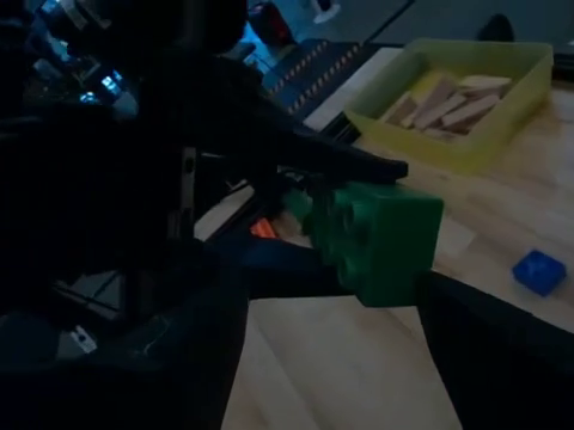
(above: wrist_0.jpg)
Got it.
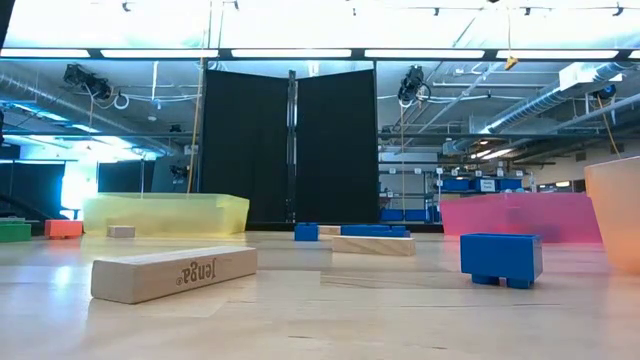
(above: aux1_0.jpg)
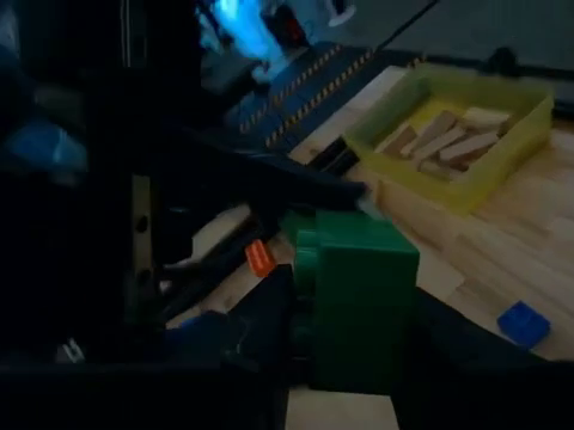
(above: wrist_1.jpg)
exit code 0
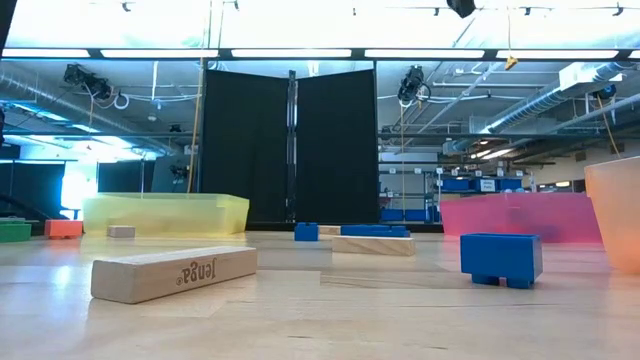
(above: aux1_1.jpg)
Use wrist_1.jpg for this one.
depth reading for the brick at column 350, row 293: 3.1 inches
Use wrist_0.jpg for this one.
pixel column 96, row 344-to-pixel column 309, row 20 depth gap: 131.5 inches
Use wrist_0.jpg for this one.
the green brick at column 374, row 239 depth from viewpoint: 4.2 inches
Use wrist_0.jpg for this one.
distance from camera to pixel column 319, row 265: 5.4 inches
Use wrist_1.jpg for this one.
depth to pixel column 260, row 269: 24.1 inches
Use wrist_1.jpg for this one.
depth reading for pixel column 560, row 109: 19.6 inches
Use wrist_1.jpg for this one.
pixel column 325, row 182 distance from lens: 4.6 inches
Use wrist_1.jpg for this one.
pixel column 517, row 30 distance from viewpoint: 81.7 inches
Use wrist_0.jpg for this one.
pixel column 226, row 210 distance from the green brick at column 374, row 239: 26.2 inches
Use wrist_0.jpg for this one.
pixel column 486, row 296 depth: 3.3 inches
